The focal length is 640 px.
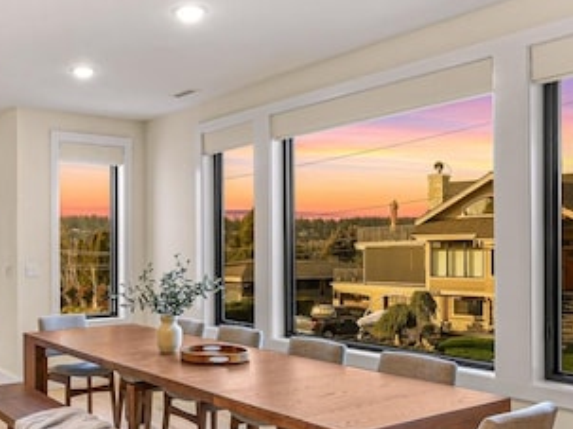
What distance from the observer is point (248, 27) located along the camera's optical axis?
12.3ft

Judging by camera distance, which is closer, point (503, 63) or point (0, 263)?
point (503, 63)

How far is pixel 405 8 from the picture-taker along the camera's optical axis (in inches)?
142

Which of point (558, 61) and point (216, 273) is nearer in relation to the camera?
point (558, 61)

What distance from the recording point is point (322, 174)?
4.84 m

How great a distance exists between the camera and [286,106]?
15.6 feet

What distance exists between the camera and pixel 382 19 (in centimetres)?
377

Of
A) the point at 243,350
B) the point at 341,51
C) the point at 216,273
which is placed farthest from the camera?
the point at 216,273

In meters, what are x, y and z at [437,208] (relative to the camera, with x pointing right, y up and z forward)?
(0.90, 0.03, 4.13)

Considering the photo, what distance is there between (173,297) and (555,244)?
1967 mm

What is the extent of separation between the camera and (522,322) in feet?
11.4

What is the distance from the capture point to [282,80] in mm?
4838

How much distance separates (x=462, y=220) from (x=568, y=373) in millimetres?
1004

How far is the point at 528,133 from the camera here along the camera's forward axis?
3474 millimetres

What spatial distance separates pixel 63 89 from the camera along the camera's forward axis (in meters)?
4.94

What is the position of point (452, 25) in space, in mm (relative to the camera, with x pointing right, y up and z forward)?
(897, 1041, 3816)

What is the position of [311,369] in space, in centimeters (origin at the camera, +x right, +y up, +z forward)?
(11, -72, 300)

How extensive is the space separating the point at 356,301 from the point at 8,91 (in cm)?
317

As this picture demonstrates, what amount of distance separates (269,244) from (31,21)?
2.32 meters

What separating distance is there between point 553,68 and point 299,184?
6.56 ft

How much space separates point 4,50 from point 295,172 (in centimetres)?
225

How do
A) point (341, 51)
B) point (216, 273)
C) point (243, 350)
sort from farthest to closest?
1. point (216, 273)
2. point (341, 51)
3. point (243, 350)

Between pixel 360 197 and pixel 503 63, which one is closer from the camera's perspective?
pixel 503 63
